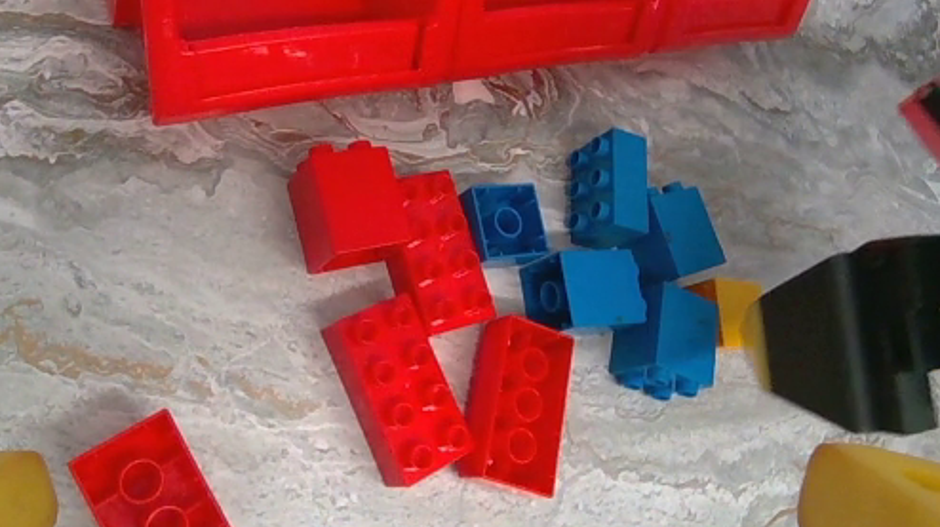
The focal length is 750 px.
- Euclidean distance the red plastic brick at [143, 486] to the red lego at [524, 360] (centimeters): 15
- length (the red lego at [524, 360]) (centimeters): 6
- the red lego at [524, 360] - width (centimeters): 4
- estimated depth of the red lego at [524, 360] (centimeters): 30
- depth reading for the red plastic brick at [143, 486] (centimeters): 23
